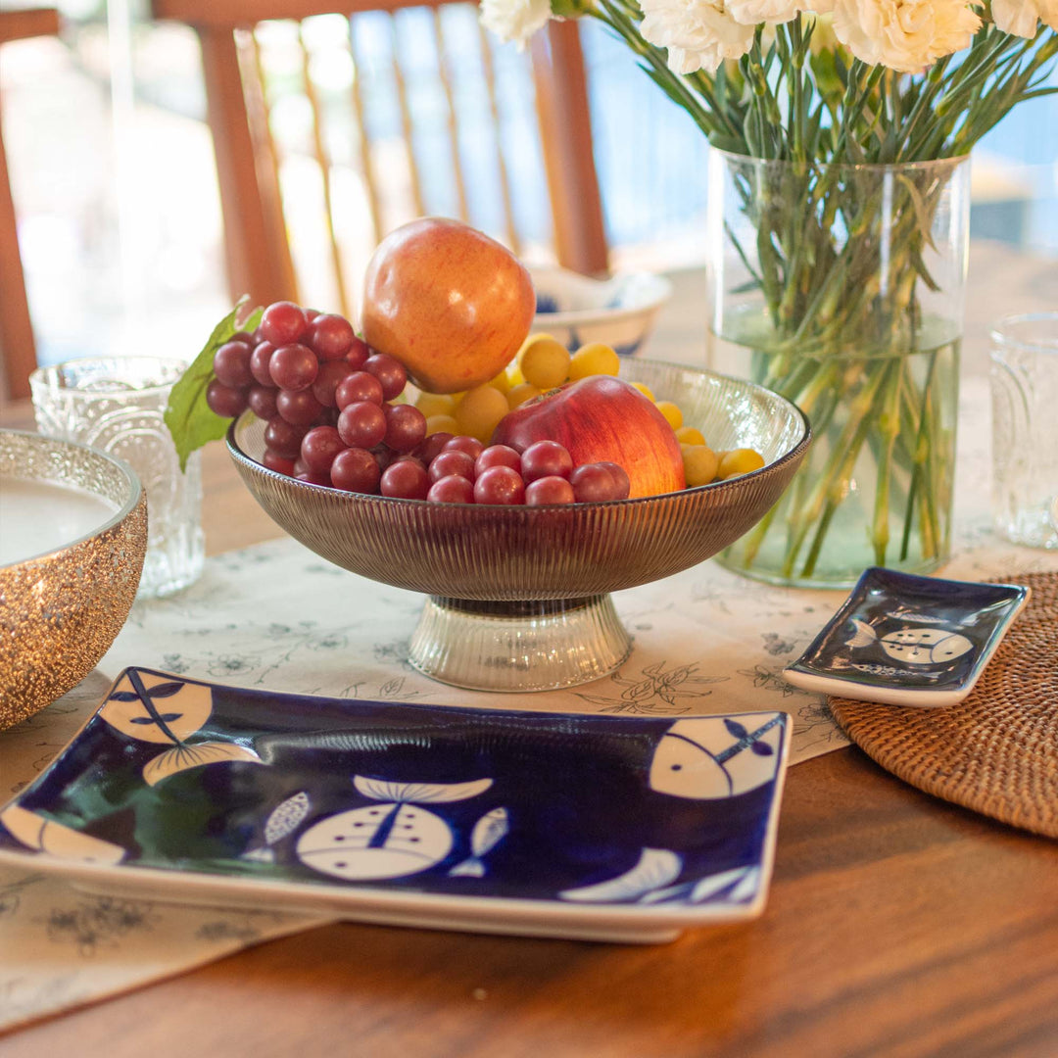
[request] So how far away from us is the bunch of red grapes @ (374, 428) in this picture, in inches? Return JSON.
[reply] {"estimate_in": 31.3}
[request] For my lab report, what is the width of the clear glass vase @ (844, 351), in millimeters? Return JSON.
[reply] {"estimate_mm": 124}
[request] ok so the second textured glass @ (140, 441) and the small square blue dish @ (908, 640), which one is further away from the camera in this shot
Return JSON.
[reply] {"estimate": "second textured glass"}
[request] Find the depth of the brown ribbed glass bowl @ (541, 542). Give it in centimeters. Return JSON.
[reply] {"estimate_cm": 75.5}
